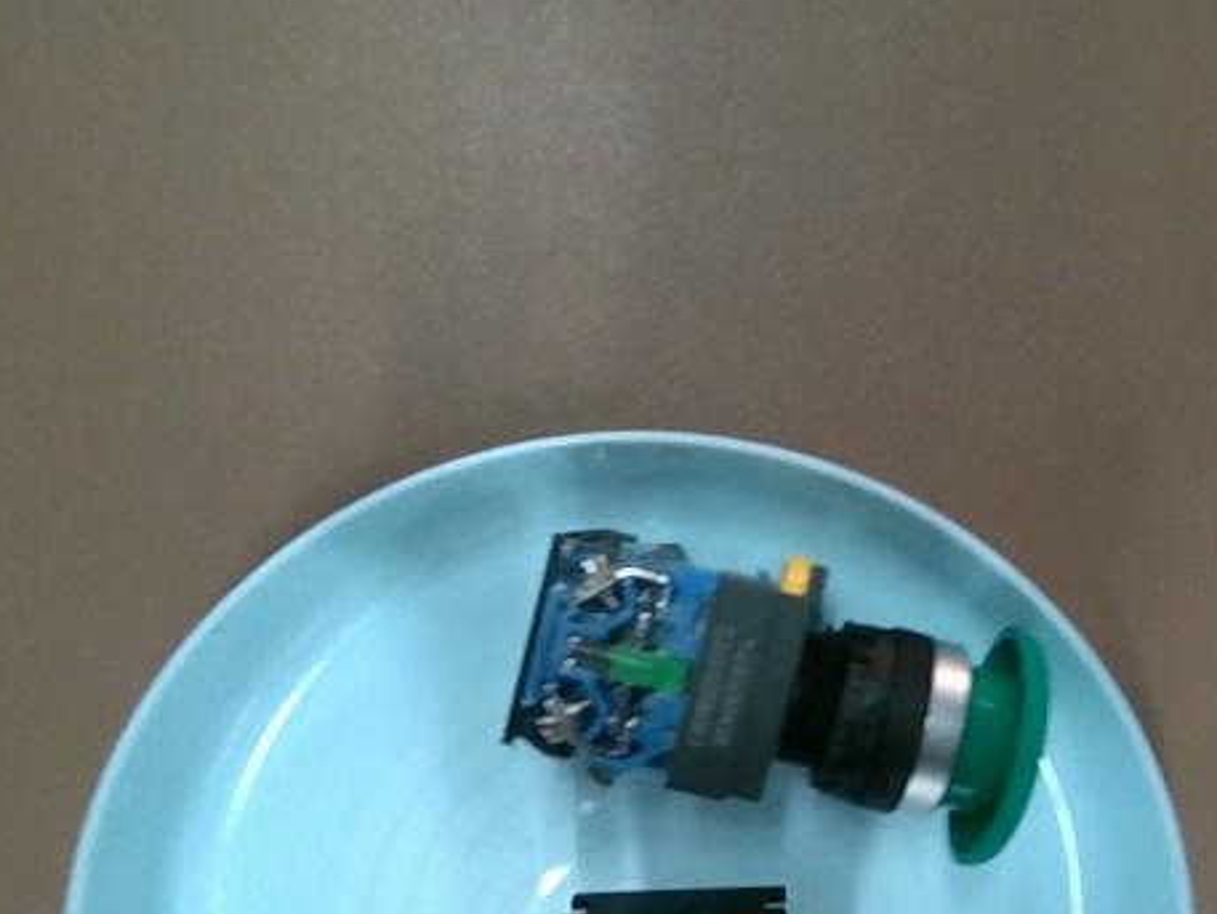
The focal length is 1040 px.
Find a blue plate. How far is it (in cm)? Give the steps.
Location: (320, 851)
Opposite edges: (97, 790), (1157, 766)
Apparent span = sqrt((1157 - 97)**2 + (790 - 766)**2) = 1060 px
Physical span ~ 16.7 cm
Depth = focal length * physical span / apparent span = 1040 * 16.7 / 1060 = 16.4 cm
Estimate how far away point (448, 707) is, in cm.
17.7
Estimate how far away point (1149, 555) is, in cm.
18.2
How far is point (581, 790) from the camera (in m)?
0.180
